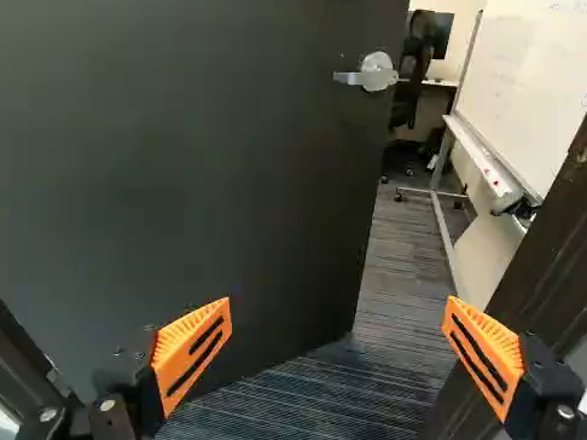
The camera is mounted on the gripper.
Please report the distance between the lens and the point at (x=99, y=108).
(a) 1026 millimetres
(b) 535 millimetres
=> b
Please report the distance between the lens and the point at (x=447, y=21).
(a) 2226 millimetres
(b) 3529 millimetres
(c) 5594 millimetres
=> a
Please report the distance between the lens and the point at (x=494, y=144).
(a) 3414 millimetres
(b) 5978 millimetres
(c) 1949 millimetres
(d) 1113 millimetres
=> d
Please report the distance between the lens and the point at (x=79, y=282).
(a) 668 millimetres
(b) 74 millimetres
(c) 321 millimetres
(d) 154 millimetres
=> a
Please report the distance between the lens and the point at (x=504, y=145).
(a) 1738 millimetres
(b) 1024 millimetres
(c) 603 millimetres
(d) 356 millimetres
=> b
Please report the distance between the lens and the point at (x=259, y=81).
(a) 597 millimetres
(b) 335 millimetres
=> a
